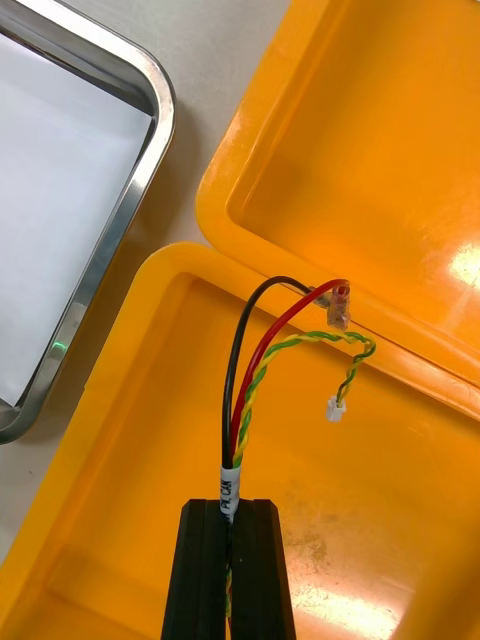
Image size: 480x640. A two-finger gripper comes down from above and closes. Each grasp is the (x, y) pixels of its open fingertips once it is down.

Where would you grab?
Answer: [[321, 376], [355, 404]]

